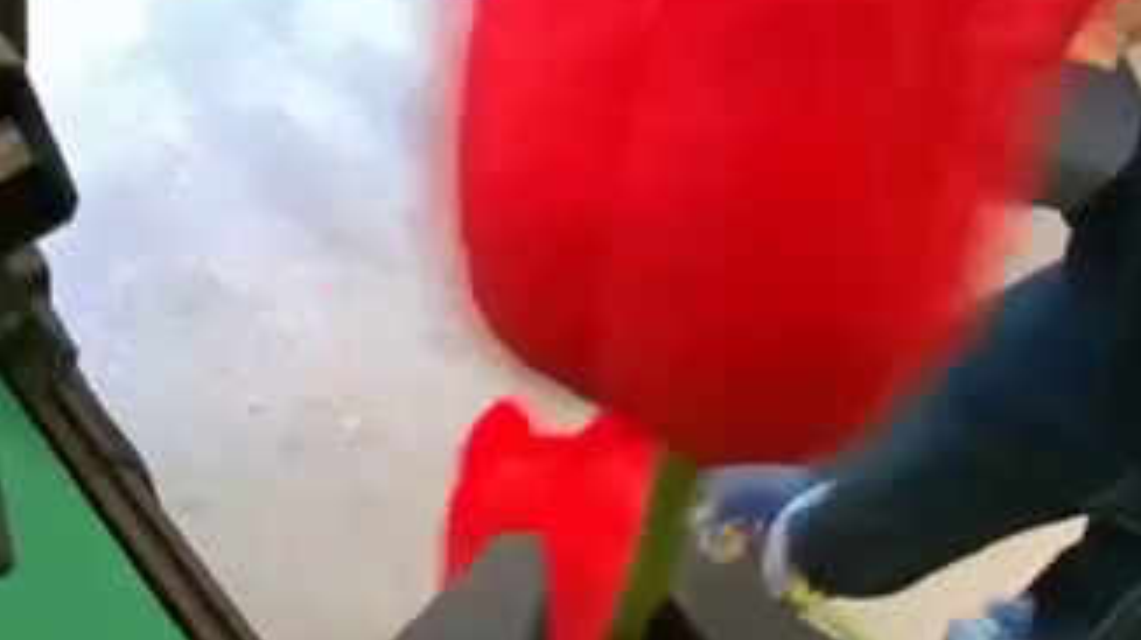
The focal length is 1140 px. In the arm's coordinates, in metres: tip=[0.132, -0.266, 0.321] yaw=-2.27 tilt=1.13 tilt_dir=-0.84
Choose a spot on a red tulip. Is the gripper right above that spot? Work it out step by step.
Red tulip: pixel (796, 71)
Going straight down, the gripper lands at: (559, 591)
Gap right in the picture ≈ -0.008 m, after correcting for the viewing angle (in raw pixels, the point is right of the landing spot)
Gap up in the picture ≈ -0.005 m, after correcting for the viewing angle (in raw pixels, the point is above the landing spot)
Picture right, in the arm's axes = (cos(yaw), sin(yaw)) = (cos(-2.27), sin(-2.27)) = (-0.644, -0.765)
Picture up, in the arm's axes = (-sin(yaw), cos(yaw)) = (0.765, -0.644)
Move = gap right * picture right + gap up * picture up = -0.008 * (-0.644, -0.765) + (-0.005) * (0.765, -0.644) = (0.001, 0.009) m
Target = tip + move = (0.132, -0.266) + (0.001, 0.009) = (0.133, -0.257) m
Distance to move = sqrt(0.001^2 + 0.009^2) = 0.009 m
Lined up (within 0.02 m)? 0.009 < 0.02, so yes
